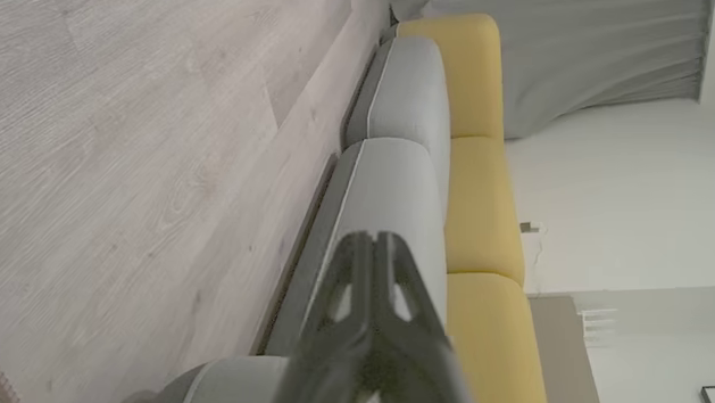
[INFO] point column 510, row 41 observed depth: 368 centimeters
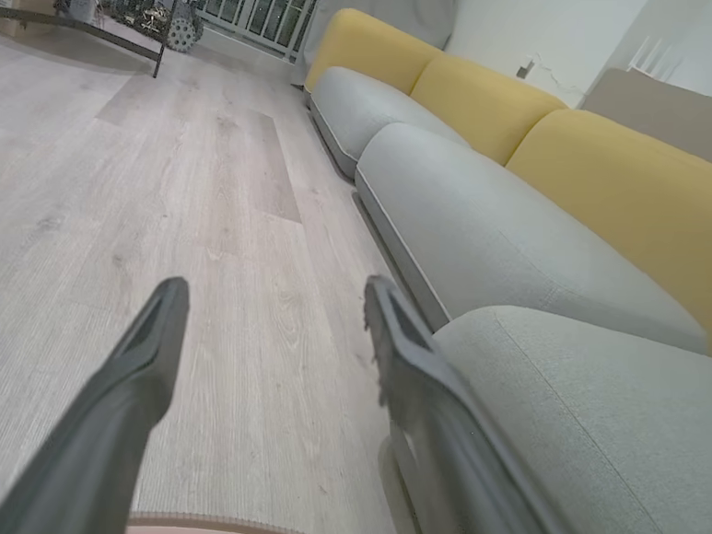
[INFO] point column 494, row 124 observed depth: 214 centimeters
